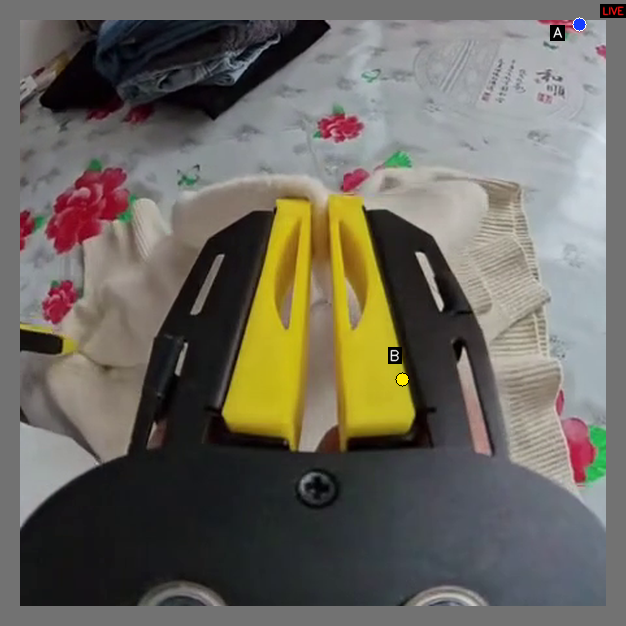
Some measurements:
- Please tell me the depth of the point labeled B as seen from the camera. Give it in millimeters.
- ~72 mm
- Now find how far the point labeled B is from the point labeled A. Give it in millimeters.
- ~1105 mm
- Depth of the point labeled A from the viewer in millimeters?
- ~586 mm
